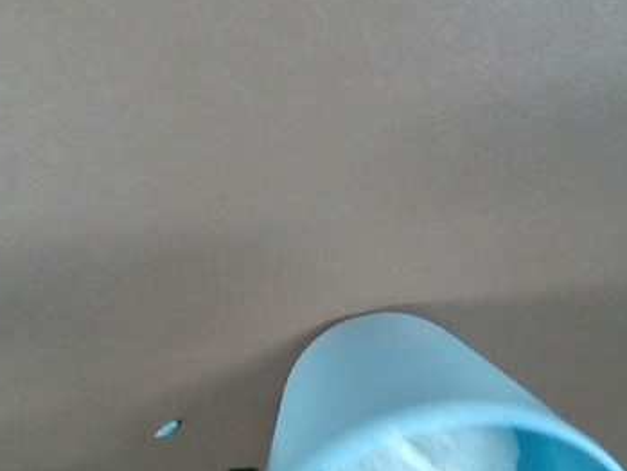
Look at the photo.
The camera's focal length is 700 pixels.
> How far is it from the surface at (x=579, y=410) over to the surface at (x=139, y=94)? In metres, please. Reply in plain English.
roughly 0.155 meters
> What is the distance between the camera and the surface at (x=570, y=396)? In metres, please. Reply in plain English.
Depth: 0.203 meters.
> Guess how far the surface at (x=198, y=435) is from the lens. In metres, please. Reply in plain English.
It's 0.202 meters away.
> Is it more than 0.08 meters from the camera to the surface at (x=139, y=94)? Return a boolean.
true
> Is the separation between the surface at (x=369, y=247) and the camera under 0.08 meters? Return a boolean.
false
